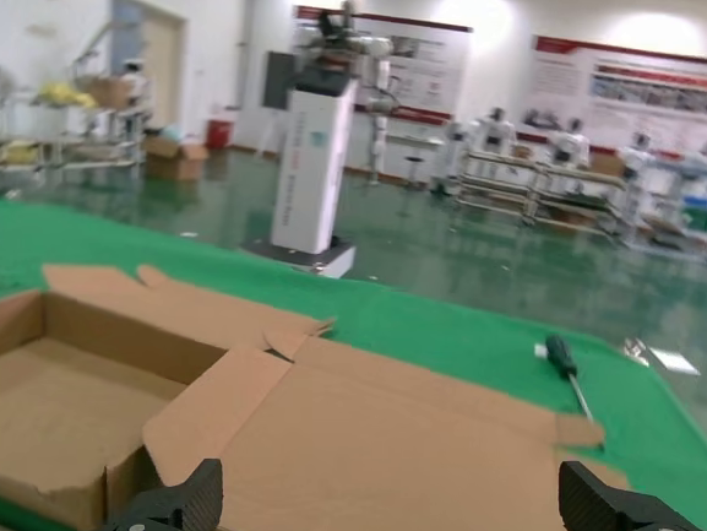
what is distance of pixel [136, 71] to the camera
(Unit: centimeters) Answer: about 523.2 cm
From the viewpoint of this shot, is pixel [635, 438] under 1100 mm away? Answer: yes
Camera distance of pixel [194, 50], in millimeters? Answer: about 6580 mm
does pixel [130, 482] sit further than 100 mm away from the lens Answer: yes
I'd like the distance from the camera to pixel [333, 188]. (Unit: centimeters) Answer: about 262.4 cm
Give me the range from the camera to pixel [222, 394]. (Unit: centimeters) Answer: about 35.9 cm
